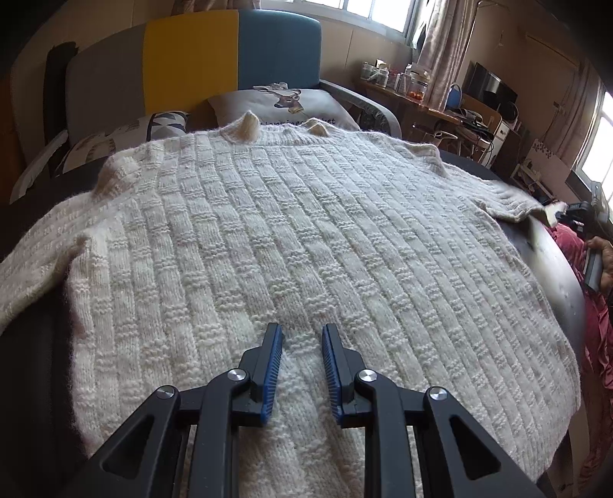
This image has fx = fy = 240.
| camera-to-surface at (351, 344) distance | 12.2 centimetres |
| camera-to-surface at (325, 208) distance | 19.7 centimetres |
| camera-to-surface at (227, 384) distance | 7.1 centimetres |
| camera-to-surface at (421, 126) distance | 109.2 centimetres |
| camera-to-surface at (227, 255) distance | 14.9 centimetres |
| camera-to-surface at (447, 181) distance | 29.7 centimetres |
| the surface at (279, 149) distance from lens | 25.8 centimetres |
